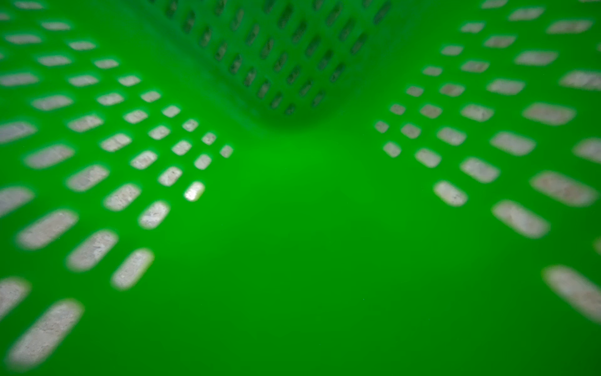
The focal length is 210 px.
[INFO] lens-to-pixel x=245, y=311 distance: 5.1cm.
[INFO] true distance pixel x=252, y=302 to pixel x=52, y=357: 3.6cm.
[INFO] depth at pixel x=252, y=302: 5.3cm.
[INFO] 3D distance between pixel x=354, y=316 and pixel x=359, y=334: 0.4cm.
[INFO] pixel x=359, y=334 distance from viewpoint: 4.7cm.
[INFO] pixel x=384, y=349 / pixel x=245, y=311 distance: 3.2cm.
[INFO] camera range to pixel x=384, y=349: 4.5cm.
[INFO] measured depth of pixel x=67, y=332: 4.1cm.
